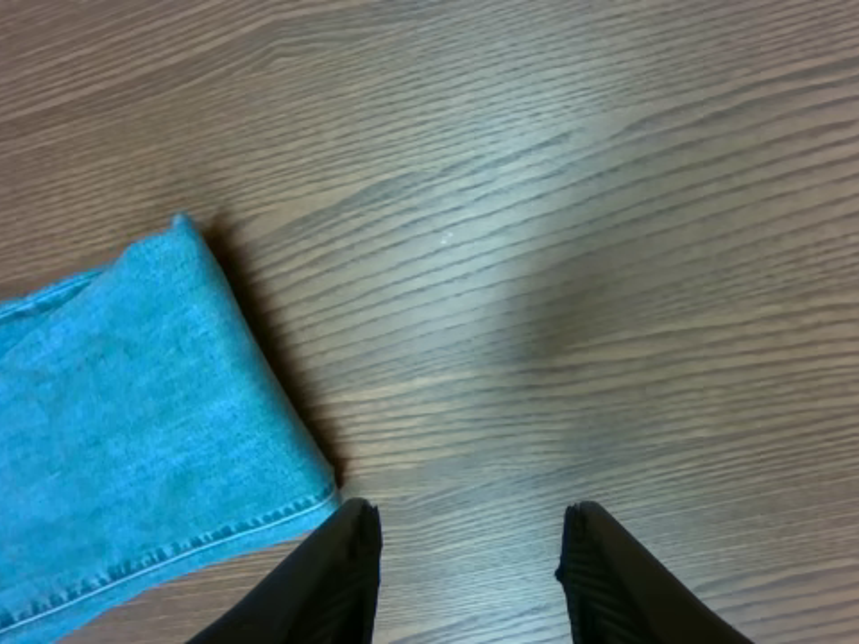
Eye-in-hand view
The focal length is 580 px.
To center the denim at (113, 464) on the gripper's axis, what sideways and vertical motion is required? 22.5cm left, then 16.2cm down
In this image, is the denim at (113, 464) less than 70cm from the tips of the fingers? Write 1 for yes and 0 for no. 1
